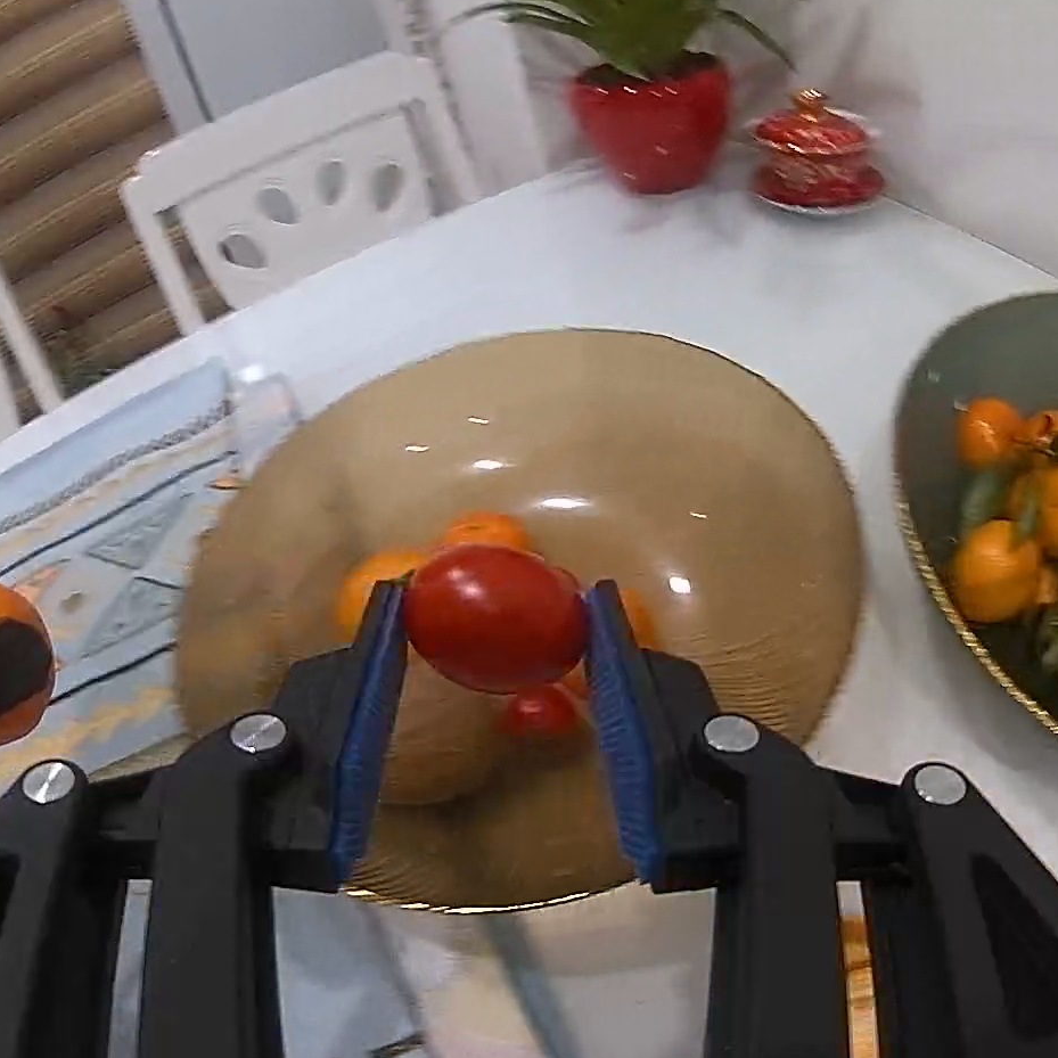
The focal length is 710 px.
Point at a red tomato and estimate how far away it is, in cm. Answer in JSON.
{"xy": [497, 617], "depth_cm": 10.8}
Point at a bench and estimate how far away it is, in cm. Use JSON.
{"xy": [605, 270], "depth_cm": 53.8}
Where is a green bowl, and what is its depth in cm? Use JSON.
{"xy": [1003, 350], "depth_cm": 27.5}
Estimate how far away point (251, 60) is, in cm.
101.0
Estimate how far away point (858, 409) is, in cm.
35.8
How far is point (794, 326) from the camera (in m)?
0.43
